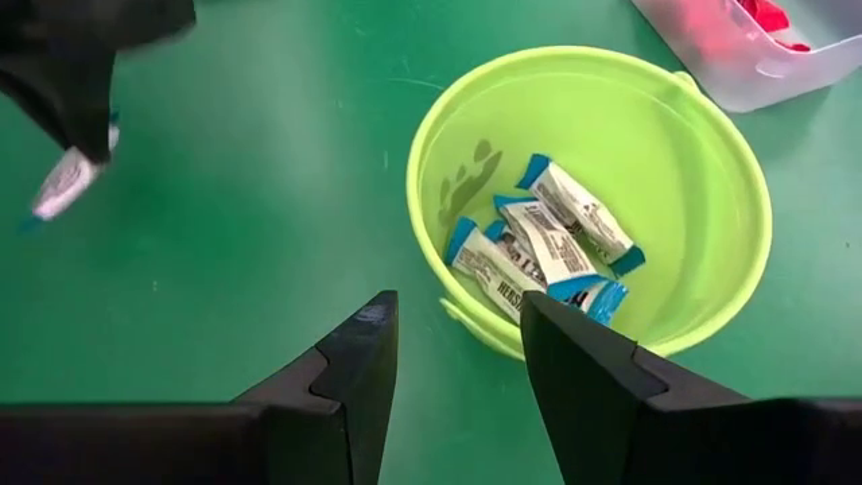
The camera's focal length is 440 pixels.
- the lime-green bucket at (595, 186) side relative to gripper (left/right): Right
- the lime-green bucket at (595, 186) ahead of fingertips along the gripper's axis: 0.168m
